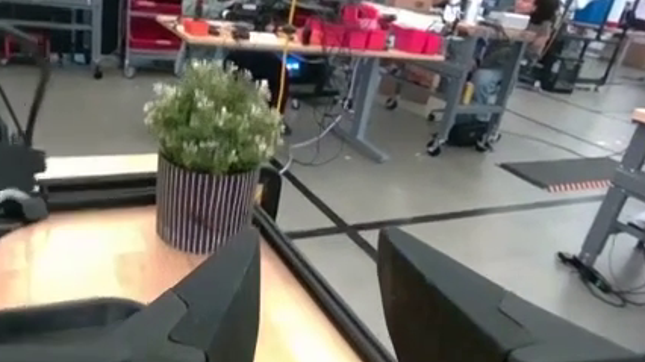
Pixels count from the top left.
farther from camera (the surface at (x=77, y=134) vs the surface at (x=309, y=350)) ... The surface at (x=77, y=134).
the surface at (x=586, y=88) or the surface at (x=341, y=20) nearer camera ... The surface at (x=341, y=20).
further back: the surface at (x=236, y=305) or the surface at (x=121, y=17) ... The surface at (x=121, y=17).
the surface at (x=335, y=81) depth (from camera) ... 3.9 meters.
